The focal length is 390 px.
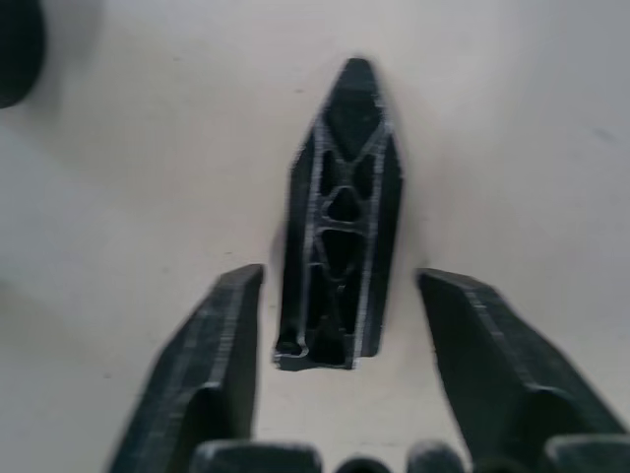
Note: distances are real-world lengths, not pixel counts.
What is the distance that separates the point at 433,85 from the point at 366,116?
0.067 ft

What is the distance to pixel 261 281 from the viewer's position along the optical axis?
9.8cm

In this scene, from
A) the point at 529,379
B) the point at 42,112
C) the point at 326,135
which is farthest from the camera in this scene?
the point at 42,112

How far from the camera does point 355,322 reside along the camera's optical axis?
0.09 metres

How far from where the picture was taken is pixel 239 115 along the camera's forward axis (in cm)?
9.9

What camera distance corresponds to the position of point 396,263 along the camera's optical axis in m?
0.10

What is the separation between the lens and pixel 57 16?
0.326ft

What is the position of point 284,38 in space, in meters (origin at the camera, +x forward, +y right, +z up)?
(0.092, -0.007, 0.047)

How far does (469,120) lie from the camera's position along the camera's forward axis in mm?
90

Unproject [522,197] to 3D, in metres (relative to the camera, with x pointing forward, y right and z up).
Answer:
(0.092, 0.050, 0.009)

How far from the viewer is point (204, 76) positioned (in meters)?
0.10

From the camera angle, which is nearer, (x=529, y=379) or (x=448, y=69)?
(x=529, y=379)

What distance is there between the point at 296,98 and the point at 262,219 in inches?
1.29

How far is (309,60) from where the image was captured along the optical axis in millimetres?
92

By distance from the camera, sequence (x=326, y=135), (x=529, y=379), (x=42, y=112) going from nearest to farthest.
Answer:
(x=529, y=379)
(x=326, y=135)
(x=42, y=112)

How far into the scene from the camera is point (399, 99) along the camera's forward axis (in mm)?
92

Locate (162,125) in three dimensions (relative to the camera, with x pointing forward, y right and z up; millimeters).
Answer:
(103, -41, 29)

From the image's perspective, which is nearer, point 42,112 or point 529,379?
point 529,379

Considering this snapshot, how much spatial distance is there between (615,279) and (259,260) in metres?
0.09

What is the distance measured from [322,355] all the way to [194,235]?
0.05m

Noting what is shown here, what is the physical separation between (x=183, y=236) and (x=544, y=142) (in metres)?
0.10

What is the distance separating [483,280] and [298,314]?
0.158 feet
